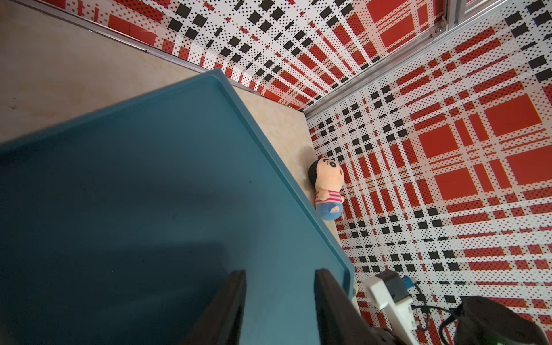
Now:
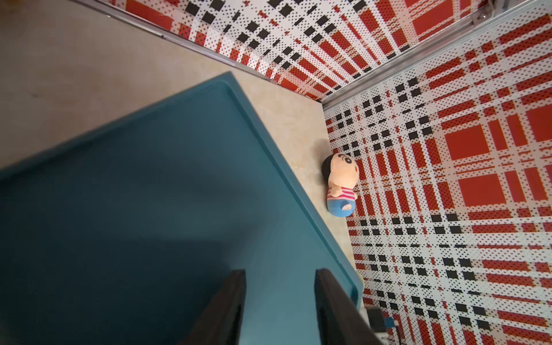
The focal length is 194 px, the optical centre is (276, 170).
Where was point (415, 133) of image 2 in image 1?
[392, 135]
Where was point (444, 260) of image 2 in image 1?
[430, 253]
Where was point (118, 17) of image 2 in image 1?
[100, 33]
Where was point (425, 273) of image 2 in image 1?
[414, 269]
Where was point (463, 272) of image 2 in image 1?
[448, 264]
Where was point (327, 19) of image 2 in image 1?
[304, 34]
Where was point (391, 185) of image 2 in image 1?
[374, 186]
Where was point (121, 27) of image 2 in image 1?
[104, 41]
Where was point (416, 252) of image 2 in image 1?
[403, 249]
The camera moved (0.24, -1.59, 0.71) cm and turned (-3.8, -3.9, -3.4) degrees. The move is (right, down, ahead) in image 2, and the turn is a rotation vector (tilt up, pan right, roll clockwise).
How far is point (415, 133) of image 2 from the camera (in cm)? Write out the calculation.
In image 1: (392, 135)
Lens distortion: small
Without the rotation = (392, 135) rotated by (3.8, 3.9, 3.4) degrees = (415, 127)
Parallax in y = 127 − 133 = -6 px, too small to triangulate
Depth by eye ≈ 55.9 cm
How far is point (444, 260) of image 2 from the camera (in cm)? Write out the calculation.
In image 1: (430, 253)
Lens distortion: small, but non-square pixels can throw off triangulation
Depth by eye ≈ 52.2 cm
